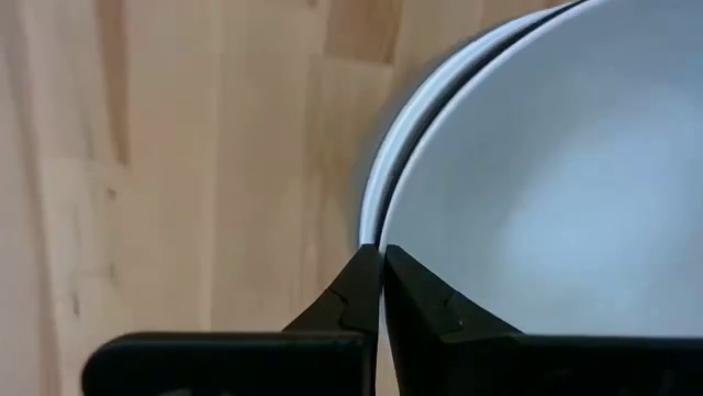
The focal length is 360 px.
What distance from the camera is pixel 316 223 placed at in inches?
8.15

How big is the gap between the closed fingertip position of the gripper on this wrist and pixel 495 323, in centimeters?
5.0

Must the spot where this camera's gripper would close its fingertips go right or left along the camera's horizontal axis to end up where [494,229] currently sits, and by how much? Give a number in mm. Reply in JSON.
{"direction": "right", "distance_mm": 44}

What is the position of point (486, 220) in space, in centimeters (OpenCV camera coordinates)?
(5.0, 0.8, 13.4)

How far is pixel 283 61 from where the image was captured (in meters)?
0.180

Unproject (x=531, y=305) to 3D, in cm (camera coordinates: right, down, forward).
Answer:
(7.2, 4.3, 14.5)

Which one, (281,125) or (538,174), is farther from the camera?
(281,125)

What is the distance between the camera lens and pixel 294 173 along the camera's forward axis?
0.645ft

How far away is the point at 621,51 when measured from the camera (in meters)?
0.114

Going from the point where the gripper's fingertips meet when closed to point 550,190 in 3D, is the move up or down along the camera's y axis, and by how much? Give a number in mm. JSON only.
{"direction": "up", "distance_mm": 23}

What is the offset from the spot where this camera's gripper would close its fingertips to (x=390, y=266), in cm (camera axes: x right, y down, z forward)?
(-0.1, -0.2, -2.0)

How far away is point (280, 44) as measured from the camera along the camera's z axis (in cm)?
17.7

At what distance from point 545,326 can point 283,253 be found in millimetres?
138

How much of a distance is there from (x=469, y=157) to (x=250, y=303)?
0.519 feet

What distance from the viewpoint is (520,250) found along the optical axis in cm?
14.1

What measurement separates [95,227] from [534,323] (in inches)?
8.73

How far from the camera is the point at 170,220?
0.639ft

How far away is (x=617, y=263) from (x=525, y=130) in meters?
0.073

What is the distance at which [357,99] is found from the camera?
0.190 metres

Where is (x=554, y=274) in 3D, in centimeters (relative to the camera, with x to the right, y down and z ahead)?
(8.2, 3.0, 14.5)

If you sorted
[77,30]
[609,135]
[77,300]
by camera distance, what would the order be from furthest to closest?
1. [77,300]
2. [77,30]
3. [609,135]

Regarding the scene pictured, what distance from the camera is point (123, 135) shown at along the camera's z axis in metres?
0.179

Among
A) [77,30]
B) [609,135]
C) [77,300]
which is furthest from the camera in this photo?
[77,300]

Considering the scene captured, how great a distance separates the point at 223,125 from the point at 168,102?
2.8cm

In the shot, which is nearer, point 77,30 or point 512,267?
point 512,267

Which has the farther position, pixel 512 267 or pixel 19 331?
pixel 19 331

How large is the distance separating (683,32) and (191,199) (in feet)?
0.708
